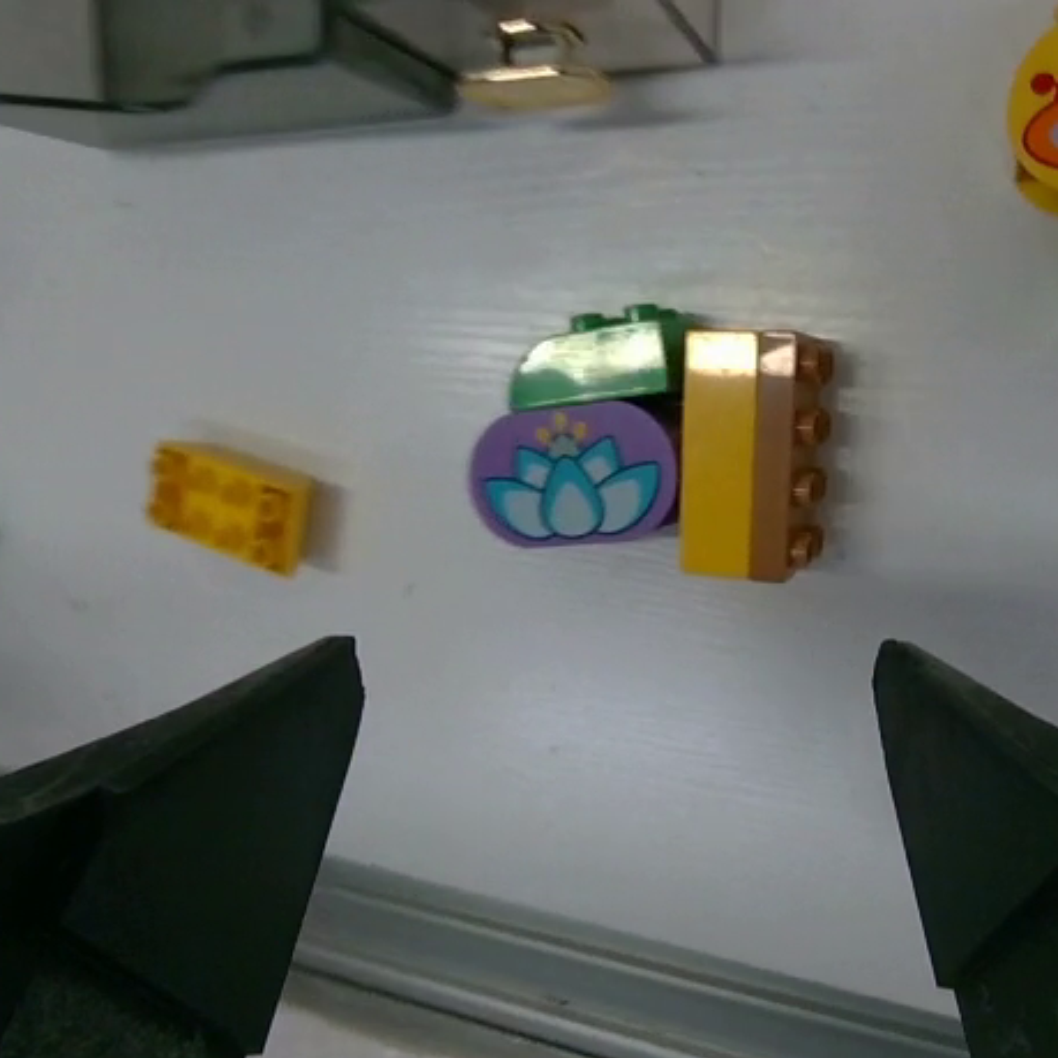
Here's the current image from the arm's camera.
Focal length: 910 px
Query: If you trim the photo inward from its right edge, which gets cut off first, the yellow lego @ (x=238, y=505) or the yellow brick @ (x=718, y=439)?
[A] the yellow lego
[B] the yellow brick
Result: B
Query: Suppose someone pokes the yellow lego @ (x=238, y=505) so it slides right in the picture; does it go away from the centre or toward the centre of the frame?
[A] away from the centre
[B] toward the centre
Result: B
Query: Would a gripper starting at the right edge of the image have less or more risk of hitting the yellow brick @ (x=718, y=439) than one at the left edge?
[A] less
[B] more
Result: B
